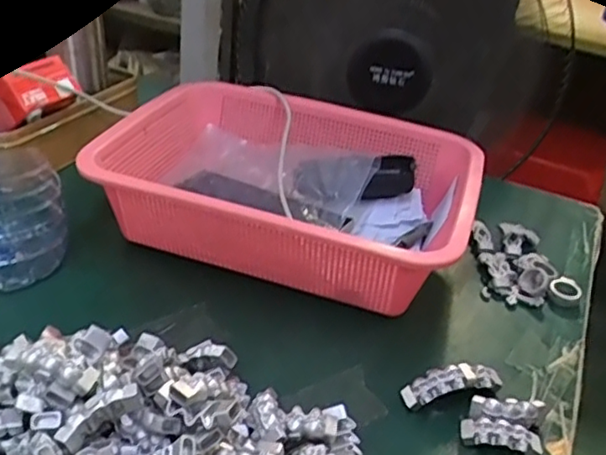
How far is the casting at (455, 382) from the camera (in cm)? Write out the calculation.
Endpoints: (400, 395), (496, 372)
True size ≈ 6.6 cm
Size in pixels = sqrt((496 - 400)^2 + (395 - 372)^2) = 99 px
Focal length ≈ 630 px
Distance = focal length * true size / size in pixels = 630 * 6.6 / 99 = 42.0 cm
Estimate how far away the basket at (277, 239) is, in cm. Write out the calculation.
Endpoints: (84, 146), (468, 242)
True size ≈ 34.4 cm
Size in pixels = sqrt((468 - 84)^2 + (242 - 146)^2) = 396 px
Distance = focal length * true size / size in pixels = 630 * 34.4 / 396 = 54.7 cm
